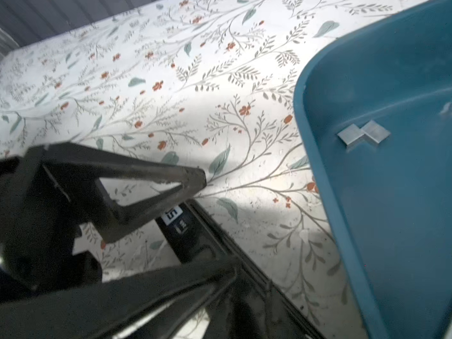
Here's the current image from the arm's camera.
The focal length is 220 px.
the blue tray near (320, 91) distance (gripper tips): 5.0 inches
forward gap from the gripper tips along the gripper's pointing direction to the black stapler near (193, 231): 2.3 inches
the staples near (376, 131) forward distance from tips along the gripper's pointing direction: 3.8 inches
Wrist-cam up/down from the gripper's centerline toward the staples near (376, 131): up
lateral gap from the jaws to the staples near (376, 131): right: 3.8 inches
